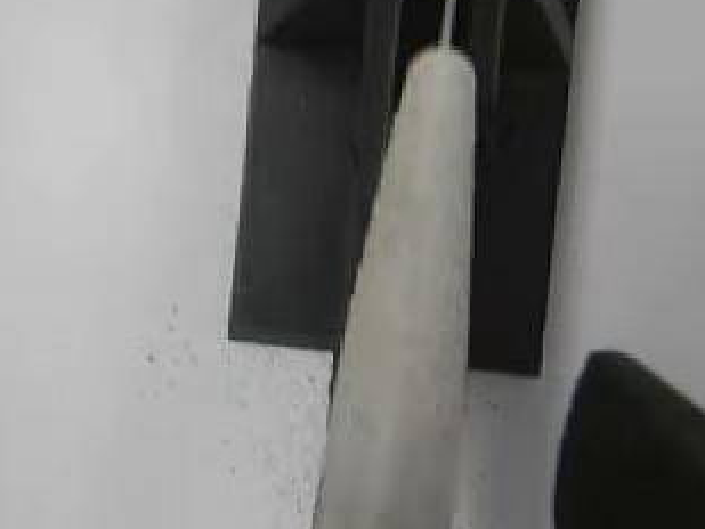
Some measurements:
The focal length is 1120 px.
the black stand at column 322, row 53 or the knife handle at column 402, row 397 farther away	black stand
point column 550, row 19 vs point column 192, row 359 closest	point column 550, row 19
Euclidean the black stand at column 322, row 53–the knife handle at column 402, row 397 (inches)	6.0
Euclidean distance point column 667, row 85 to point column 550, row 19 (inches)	2.5
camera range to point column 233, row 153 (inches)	11.3
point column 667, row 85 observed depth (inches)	11.2
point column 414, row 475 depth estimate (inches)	5.7
